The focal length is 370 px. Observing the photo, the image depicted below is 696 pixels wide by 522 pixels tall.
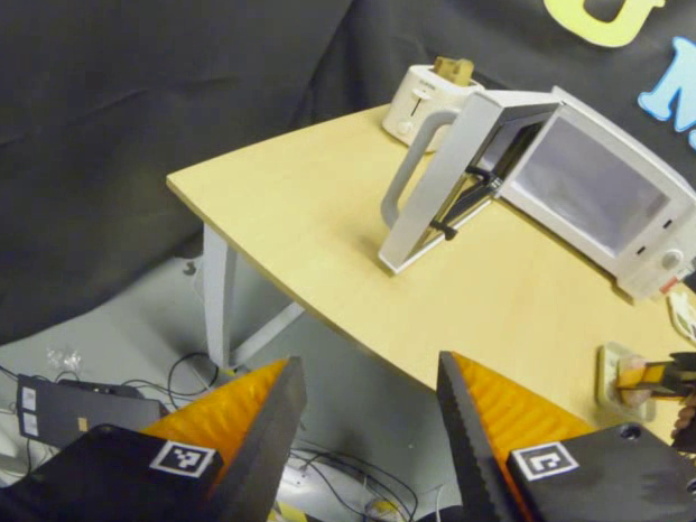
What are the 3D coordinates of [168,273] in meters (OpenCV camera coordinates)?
(-0.634, 0.070, 1.162)

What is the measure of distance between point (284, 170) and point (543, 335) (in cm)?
47.2

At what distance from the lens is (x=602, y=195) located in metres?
0.569

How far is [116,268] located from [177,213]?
0.279 metres

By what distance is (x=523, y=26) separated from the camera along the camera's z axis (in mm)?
707

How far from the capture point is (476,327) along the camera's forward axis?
42.9cm

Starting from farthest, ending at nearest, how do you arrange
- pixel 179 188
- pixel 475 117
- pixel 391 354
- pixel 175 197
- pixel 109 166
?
pixel 175 197 → pixel 109 166 → pixel 179 188 → pixel 391 354 → pixel 475 117

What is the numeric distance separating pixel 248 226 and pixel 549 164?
1.869 ft

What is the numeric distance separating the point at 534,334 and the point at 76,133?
3.041 ft

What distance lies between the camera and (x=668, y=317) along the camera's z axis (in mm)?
585

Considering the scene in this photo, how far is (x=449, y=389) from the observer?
4.77 inches

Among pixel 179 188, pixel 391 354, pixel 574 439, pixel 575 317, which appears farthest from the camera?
pixel 575 317

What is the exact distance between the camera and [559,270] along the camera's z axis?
576 mm

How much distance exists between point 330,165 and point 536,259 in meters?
0.406

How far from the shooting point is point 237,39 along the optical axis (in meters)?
0.676

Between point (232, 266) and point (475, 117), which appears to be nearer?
point (475, 117)

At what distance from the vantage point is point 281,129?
1.086m

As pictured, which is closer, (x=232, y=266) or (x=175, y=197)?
(x=232, y=266)

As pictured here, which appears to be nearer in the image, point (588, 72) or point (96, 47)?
point (96, 47)

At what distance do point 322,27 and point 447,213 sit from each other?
2.802 ft

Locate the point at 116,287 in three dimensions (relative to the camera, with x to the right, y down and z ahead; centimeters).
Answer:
(-74.7, 12.4, 98.5)

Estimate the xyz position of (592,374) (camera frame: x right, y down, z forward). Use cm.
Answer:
(35.3, 20.9, 42.0)

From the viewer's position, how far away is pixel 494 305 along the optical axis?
1.534ft
